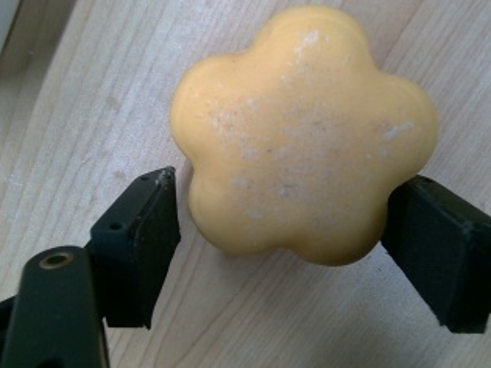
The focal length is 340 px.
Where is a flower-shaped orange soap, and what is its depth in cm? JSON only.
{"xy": [304, 130], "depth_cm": 6.9}
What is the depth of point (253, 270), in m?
0.120
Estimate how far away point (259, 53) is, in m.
0.069
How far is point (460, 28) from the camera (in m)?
0.098
